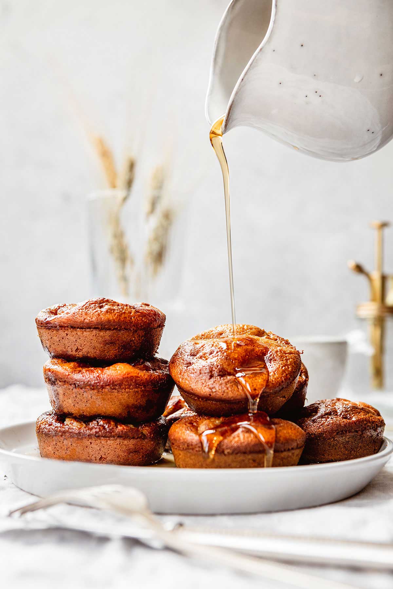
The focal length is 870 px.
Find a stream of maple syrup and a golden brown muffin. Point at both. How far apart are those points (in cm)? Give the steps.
Stream of maple syrup: at (247, 368), depth ≈ 43.4 cm
Golden brown muffin: at (233, 444), depth ≈ 41.4 cm
Offset in the image plane ≈ 3.5 cm
Depth offset = 43.4 - 41.4 = 2.0 cm
Total distance = sqrt(offset in the image plane^2 + depth offset^2) = sqrt(3.5^2 + 2.0^2) = 4.0 cm
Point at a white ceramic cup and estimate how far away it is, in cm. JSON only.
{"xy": [323, 365], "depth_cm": 63.9}
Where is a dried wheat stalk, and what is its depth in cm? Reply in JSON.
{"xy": [116, 213], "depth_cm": 70.3}
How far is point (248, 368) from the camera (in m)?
0.434
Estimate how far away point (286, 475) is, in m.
0.391
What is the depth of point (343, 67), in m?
0.452
